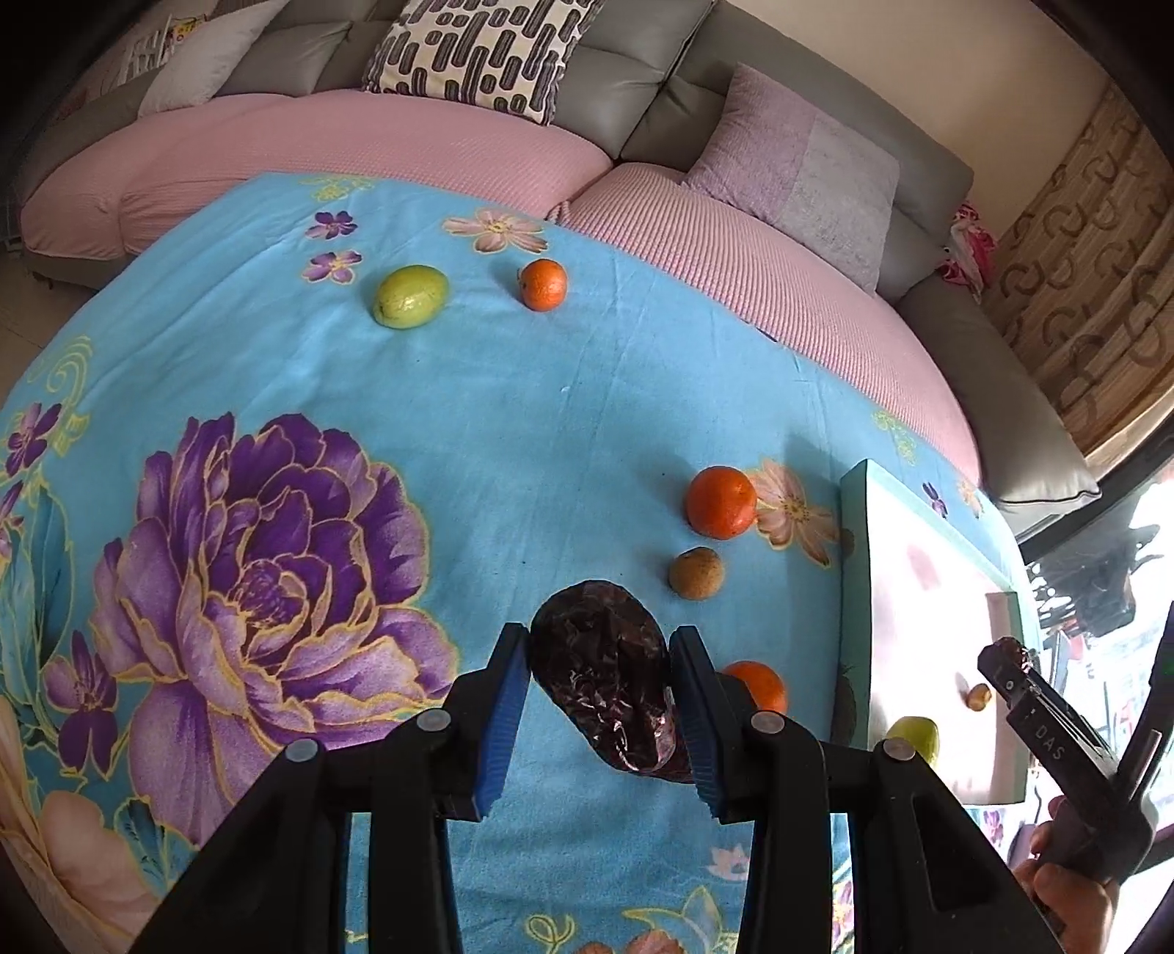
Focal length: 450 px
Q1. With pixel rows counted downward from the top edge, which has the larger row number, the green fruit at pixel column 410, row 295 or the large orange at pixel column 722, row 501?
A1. The large orange.

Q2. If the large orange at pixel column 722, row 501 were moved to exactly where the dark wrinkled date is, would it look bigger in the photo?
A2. Yes.

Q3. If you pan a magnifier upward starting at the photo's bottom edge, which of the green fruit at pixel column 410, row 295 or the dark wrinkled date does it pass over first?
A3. The dark wrinkled date.

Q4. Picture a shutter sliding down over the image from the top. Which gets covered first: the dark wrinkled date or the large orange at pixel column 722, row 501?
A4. The large orange.

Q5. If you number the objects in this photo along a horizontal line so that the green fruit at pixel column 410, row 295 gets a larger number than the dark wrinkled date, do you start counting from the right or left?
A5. Right.

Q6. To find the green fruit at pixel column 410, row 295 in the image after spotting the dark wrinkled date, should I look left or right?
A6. Left.

